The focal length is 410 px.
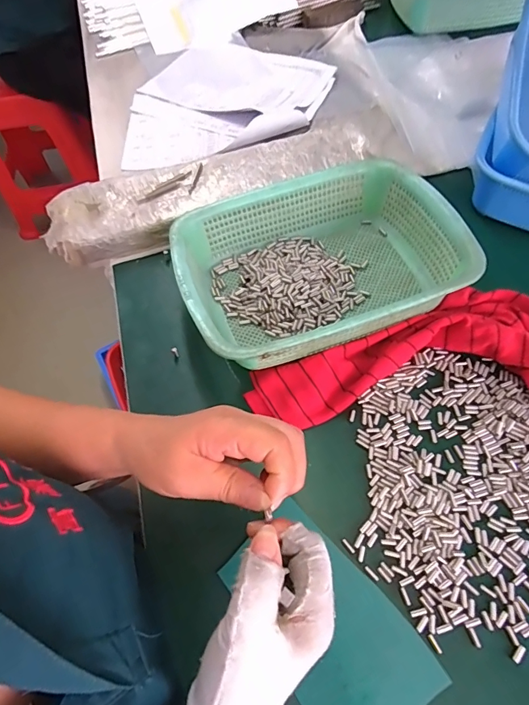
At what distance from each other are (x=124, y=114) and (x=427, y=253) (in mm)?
562

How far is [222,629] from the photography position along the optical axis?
0.226m

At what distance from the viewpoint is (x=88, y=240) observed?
509mm

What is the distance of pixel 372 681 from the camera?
308 millimetres

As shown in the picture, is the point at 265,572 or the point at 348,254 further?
the point at 348,254

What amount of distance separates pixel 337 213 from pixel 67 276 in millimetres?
1386

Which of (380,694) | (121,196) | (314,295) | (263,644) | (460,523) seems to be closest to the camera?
(263,644)

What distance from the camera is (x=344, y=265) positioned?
51.3 cm

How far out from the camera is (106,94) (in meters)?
0.737

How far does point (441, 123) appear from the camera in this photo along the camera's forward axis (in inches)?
25.39

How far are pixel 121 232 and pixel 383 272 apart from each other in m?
0.327

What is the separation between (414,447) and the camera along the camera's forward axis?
1.308 feet

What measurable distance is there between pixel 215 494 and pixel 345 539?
158 mm

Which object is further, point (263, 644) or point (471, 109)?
point (471, 109)

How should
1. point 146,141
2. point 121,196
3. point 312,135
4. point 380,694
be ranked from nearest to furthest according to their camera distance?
point 380,694
point 121,196
point 312,135
point 146,141

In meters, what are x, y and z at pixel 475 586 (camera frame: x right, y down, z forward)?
(0.175, 0.193, 0.337)

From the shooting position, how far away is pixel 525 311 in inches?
17.78

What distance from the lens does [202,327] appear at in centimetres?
38.5

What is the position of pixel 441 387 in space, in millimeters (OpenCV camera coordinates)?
(186, 37, 430)

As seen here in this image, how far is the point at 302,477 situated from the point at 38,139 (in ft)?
6.062

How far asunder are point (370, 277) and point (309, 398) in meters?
0.181

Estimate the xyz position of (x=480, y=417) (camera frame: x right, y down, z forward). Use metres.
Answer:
(0.216, 0.065, 0.410)

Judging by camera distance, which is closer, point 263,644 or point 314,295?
point 263,644
